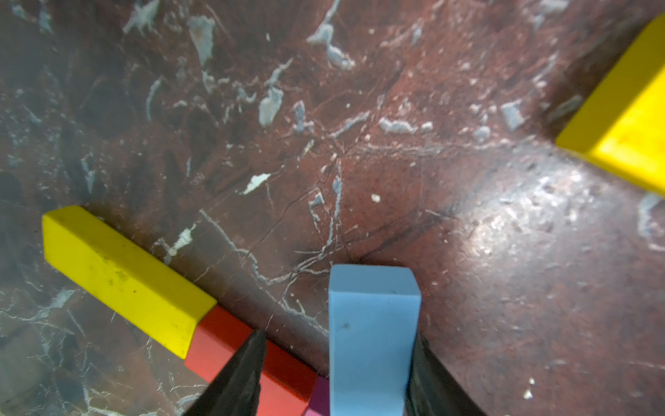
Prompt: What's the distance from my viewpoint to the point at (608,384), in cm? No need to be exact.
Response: 8 cm from the camera.

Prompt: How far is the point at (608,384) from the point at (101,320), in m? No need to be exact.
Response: That's roughly 0.26 m.

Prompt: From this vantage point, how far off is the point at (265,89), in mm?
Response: I'd say 80 mm.

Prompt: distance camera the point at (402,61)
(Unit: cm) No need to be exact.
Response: Approximately 7 cm.

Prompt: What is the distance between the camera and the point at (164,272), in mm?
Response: Maybe 115 mm.

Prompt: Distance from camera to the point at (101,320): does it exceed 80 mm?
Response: yep

